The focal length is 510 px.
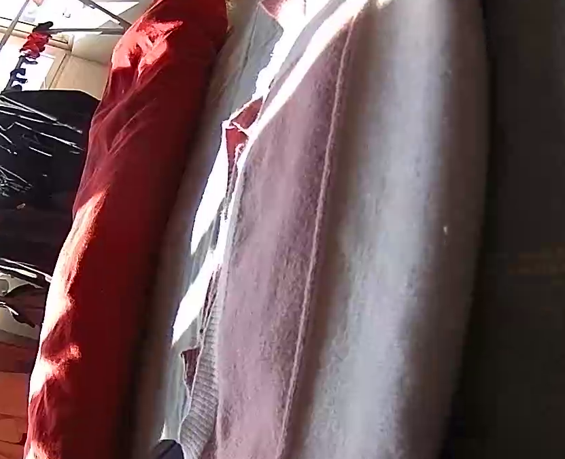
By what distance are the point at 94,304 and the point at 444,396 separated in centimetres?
54.9

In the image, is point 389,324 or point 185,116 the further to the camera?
point 185,116

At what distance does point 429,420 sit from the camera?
0.13 m

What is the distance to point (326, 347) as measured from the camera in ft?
0.58

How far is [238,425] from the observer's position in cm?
22.6

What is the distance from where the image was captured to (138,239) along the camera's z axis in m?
0.65

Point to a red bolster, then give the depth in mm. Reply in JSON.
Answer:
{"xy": [125, 198], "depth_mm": 665}

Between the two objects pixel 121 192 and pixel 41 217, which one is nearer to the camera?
pixel 121 192

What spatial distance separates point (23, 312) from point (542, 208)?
6.370 feet

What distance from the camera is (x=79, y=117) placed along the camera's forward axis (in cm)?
163.0

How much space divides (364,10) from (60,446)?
55.7cm

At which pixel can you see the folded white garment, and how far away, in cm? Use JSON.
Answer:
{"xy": [370, 280], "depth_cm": 16.8}

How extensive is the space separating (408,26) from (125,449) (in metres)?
0.55

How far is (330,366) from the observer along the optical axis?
17.2cm

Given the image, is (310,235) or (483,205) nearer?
(483,205)

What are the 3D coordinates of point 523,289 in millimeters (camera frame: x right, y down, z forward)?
(65, 14, 126)

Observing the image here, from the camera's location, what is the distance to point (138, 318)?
617 millimetres

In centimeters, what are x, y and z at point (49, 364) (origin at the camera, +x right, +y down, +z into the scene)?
(-31.2, 16.8, 60.7)

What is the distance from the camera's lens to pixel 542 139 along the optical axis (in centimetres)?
13.4
